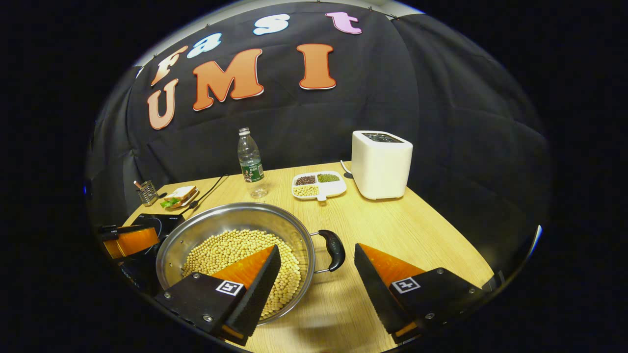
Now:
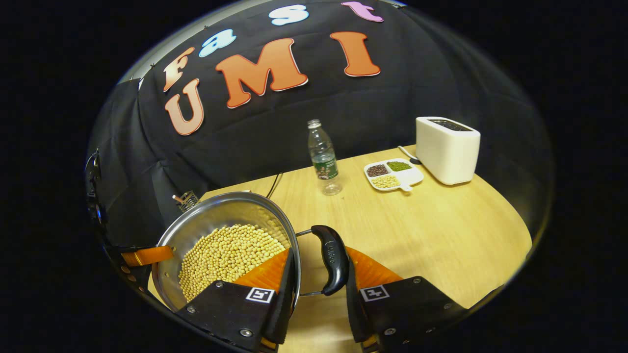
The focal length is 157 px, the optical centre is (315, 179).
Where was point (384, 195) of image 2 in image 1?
[301, 203]
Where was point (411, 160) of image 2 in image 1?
[345, 173]
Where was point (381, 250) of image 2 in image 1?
hidden
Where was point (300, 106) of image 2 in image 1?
[251, 115]
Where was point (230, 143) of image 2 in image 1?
[190, 143]
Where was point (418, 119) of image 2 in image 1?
[353, 133]
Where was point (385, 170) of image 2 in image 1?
[313, 181]
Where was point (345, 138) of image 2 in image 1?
[291, 149]
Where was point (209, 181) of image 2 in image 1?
[169, 174]
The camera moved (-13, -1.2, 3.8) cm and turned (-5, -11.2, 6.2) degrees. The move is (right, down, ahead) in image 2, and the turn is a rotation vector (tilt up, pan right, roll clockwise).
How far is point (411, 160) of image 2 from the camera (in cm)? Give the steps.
Same point in image 1: (345, 173)
Lens distortion: too large to triangulate
Estimated depth ≈ 45.8 cm
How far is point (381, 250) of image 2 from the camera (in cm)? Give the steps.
Same point in image 1: hidden, so can't triangulate
Estimated depth ≈ 23.8 cm
